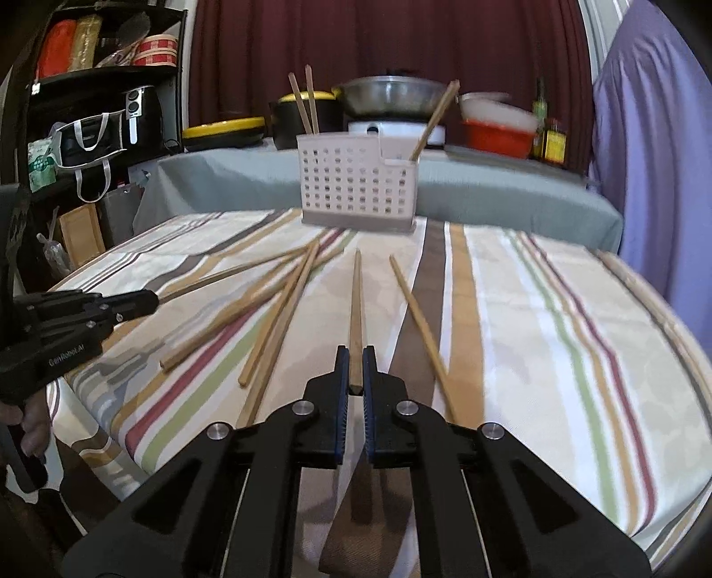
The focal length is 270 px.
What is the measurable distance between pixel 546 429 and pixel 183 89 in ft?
5.03

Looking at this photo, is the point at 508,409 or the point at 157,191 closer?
the point at 508,409

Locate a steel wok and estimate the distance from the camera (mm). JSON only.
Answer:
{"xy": [391, 96], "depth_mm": 493}

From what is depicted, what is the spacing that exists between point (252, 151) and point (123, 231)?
605mm

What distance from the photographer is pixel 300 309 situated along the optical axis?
0.23m

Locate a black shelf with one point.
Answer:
(89, 111)

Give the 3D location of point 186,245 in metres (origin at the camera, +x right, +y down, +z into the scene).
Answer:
(-0.275, -0.067, 0.381)

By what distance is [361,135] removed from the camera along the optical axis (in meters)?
0.34

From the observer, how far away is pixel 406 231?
0.40 m

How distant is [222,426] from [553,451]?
16.5cm

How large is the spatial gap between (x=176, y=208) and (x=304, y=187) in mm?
569

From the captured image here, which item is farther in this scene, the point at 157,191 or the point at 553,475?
the point at 157,191

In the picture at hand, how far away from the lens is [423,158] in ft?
1.77

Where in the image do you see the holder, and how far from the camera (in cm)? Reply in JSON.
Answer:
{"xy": [356, 182], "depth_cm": 38.3}

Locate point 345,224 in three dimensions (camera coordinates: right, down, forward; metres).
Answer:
(-0.017, -0.097, 0.420)

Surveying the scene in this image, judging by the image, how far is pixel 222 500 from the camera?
1.75 inches

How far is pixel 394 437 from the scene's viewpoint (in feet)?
0.22

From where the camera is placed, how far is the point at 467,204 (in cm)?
49.7

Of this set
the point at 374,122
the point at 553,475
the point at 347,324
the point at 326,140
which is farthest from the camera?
the point at 374,122

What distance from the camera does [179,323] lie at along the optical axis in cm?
21.0

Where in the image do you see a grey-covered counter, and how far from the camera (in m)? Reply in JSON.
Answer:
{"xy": [231, 177], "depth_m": 0.620}
